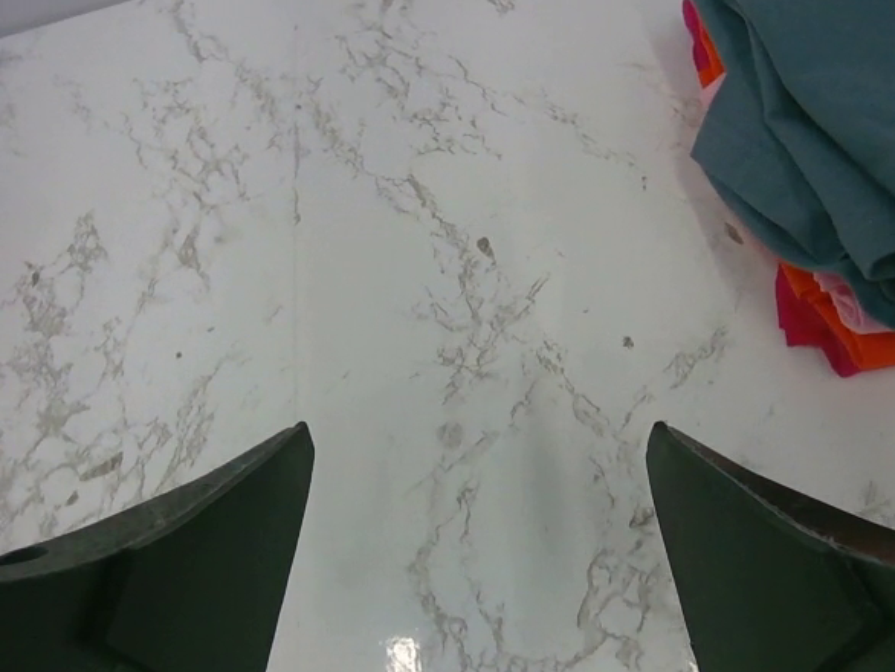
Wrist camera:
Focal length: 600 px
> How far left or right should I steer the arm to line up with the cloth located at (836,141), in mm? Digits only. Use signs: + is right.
135
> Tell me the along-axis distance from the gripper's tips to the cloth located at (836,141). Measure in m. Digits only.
0.126
